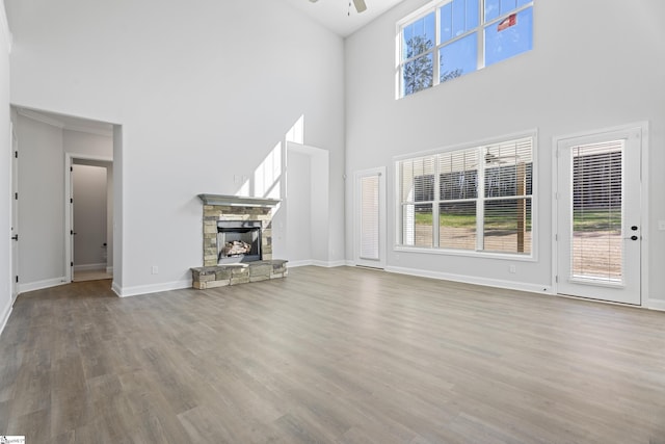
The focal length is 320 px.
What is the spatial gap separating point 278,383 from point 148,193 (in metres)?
4.06

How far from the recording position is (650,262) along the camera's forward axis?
3988mm

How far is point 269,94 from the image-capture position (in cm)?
656

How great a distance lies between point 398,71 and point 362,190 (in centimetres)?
278

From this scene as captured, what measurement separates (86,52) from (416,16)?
6015 mm

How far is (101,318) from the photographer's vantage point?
3684mm

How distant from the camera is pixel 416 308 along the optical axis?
4062 mm

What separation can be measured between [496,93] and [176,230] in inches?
230

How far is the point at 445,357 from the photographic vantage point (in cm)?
257

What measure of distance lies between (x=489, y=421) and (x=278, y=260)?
5102mm

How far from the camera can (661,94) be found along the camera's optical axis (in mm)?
3936

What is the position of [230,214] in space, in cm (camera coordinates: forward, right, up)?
(591, -189, 13)

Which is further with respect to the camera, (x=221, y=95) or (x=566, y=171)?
(x=221, y=95)

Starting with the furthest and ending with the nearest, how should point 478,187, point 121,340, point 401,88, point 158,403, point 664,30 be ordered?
point 401,88 > point 478,187 > point 664,30 > point 121,340 > point 158,403

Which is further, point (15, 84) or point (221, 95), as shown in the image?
point (221, 95)

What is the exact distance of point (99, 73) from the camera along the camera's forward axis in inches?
180

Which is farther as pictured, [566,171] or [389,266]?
[389,266]

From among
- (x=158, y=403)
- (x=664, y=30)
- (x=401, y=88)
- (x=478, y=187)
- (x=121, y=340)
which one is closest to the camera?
(x=158, y=403)

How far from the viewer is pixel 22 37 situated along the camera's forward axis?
159 inches

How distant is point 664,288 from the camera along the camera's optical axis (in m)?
3.90

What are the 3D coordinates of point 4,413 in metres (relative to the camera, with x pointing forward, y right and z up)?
(1.83, -1.87, -1.09)

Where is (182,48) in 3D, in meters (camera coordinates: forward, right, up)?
(5.33, -2.51, 2.90)

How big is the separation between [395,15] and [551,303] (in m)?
6.44
